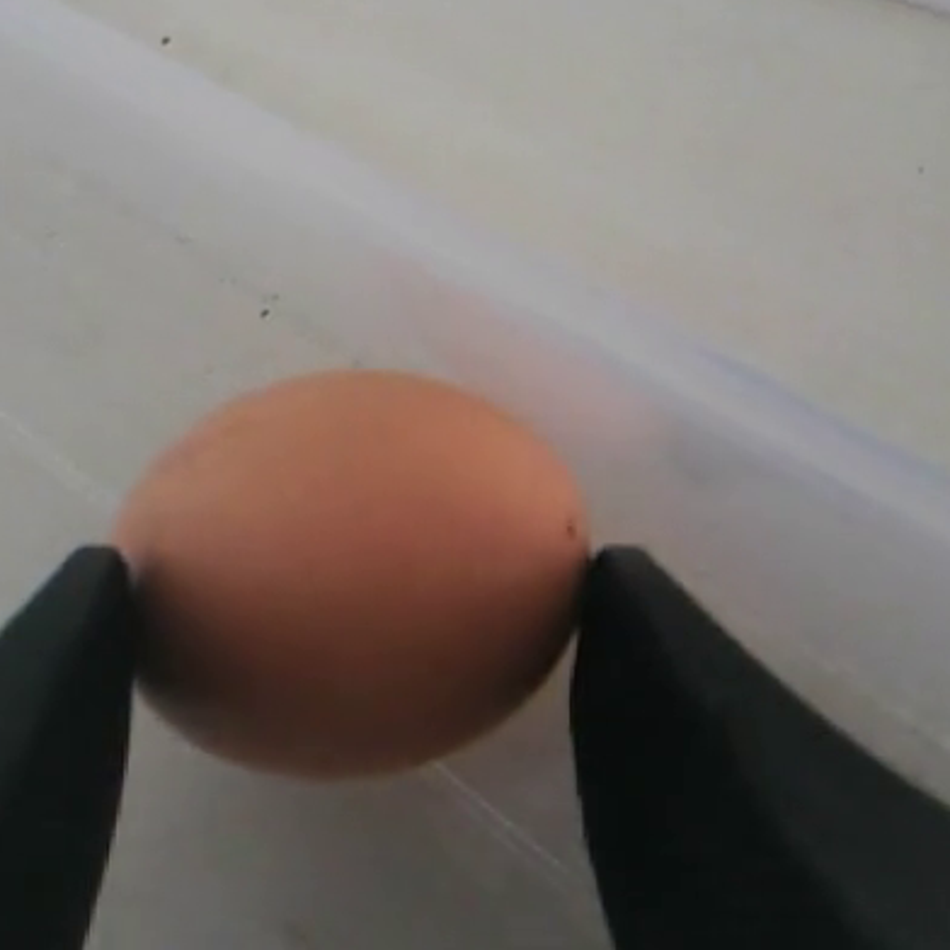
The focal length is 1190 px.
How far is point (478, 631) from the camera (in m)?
0.115
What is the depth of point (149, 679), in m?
0.119
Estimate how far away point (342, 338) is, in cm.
17.4
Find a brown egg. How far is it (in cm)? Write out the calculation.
Pixel: (355, 548)
Edge pixels: (321, 376), (395, 770)
Span in the image = sqrt((395 - 321)^2 + (770 - 376)^2) = 401 px
Actual span: about 4.0 cm
Distance = focal length * actual span / span in the image = 1190 * 4.0 / 401 = 11.9 cm
